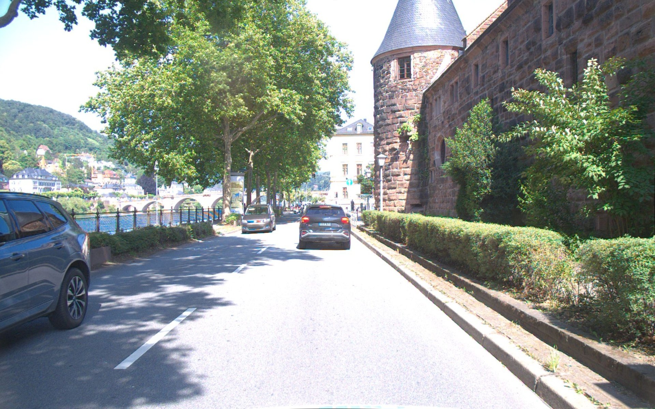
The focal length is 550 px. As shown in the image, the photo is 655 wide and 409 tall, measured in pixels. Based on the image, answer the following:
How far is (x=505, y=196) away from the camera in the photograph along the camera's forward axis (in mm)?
21129

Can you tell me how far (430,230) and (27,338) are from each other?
8.16m

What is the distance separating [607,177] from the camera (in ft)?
40.2

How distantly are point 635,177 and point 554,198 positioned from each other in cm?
398

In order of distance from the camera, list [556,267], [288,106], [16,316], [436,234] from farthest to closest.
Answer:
1. [288,106]
2. [436,234]
3. [556,267]
4. [16,316]

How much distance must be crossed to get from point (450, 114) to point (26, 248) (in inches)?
1130

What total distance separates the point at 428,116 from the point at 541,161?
24170 millimetres

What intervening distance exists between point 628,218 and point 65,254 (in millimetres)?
11529

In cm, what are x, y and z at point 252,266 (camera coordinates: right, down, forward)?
(-195, 151, 1337)

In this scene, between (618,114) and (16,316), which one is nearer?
(16,316)

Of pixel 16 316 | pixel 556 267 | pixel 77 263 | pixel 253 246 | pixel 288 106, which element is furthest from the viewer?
pixel 288 106

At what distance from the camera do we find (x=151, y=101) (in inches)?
1463

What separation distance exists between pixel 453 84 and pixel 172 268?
22.7 meters

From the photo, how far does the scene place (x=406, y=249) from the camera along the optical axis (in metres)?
14.6

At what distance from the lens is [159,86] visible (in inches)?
1392

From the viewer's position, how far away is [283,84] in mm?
43558

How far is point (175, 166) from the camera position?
3707 cm

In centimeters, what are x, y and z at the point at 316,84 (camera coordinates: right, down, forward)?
(-120, -796, 3918)

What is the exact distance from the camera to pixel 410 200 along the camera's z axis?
3865 centimetres

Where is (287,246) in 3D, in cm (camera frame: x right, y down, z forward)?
(-167, 159, 2018)

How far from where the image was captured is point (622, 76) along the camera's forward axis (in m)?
14.4

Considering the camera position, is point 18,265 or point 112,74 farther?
point 112,74

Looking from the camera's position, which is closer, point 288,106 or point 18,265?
point 18,265
